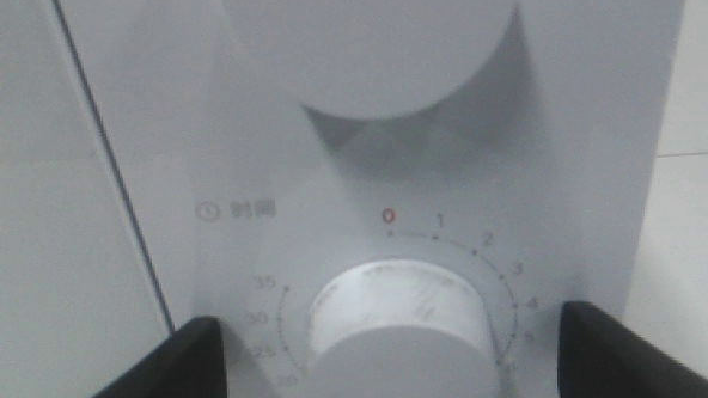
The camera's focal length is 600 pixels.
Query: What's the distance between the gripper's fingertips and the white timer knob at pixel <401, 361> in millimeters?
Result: 14 millimetres
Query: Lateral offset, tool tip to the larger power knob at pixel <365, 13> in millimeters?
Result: Left 3 millimetres
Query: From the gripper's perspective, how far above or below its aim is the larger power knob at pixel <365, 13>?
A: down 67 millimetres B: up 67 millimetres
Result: B
